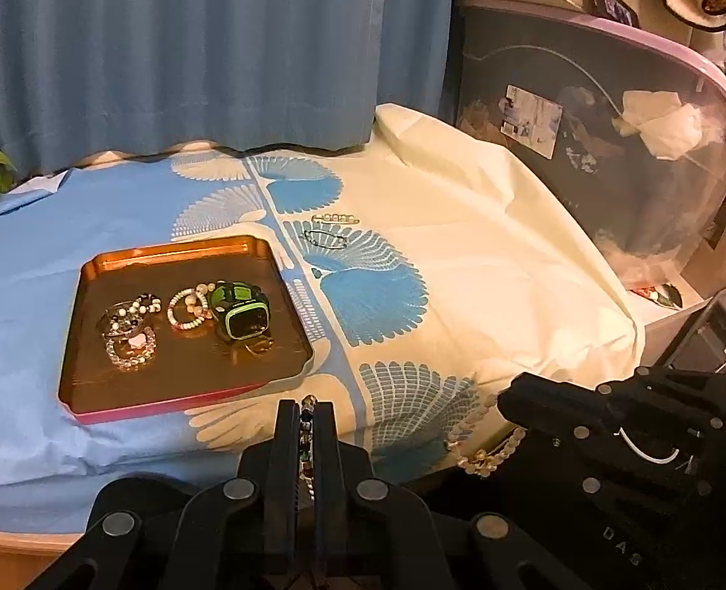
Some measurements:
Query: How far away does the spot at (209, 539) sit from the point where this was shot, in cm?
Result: ~5.8 centimeters
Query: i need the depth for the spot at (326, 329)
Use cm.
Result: ~41.5 centimeters
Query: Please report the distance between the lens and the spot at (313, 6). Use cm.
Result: ~61.1 centimeters
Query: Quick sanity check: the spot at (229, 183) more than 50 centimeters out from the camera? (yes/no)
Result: yes
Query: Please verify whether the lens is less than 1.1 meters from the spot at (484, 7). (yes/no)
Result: yes
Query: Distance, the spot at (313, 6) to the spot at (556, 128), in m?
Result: ~0.515 meters
